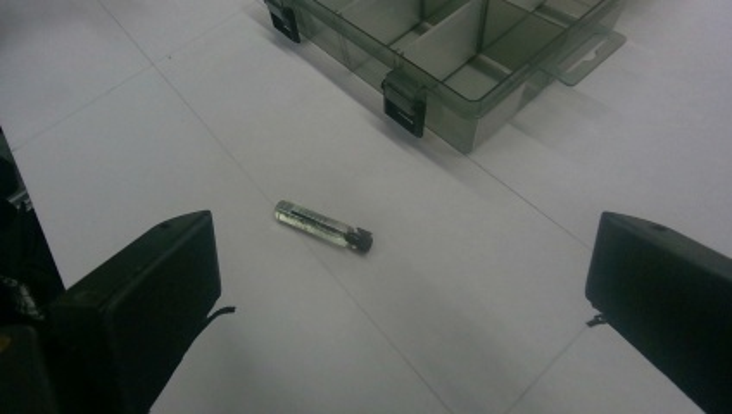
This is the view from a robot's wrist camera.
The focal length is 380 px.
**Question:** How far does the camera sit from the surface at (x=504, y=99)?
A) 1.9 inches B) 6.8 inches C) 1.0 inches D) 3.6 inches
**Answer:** B)

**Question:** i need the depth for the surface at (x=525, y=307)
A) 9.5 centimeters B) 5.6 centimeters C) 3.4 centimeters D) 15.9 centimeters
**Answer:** D)

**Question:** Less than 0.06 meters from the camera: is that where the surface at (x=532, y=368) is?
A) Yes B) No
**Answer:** B)

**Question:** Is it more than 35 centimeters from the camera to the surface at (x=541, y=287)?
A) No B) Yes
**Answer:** A)

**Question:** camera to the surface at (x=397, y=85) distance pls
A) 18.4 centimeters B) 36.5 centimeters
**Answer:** A)

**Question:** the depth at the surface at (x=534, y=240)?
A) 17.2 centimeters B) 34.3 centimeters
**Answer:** A)

